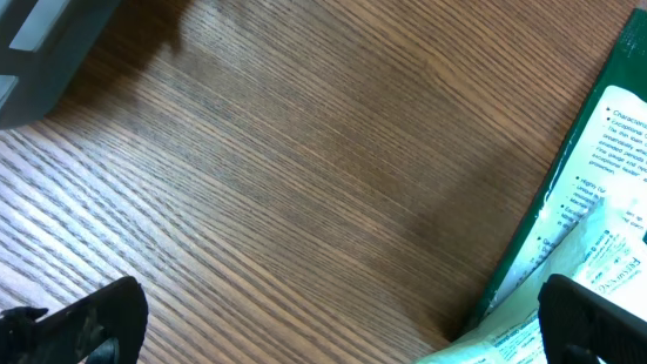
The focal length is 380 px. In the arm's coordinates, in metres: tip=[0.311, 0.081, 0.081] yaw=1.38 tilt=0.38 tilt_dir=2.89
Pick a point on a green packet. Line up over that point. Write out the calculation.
Green packet: pixel (640, 149)
Going straight down, the gripper lands at: (338, 217)
Gap right in the image ≈ 0.139 m
Gap up in the image ≈ 0.034 m
Image right, in the arm's axes = (cos(yaw), sin(yaw)) = (cos(1.38), sin(1.38)) = (0.190, 0.982)
Image up, in the arm's axes = (-sin(yaw), cos(yaw)) = (-0.982, 0.190)
Move = gap right · image right + gap up · image up = 0.139 · (0.190, 0.982) + 0.034 · (-0.982, 0.190) = (-0.007, 0.143) m
Target = tip + move = (0.311, 0.081) + (-0.007, 0.143) = (0.304, 0.224) m
Distance to move = √((-0.007)² + 0.143²) = 0.143 m
Lined up already (within 0.02 m)? 0.143 ≥ 0.02, so no
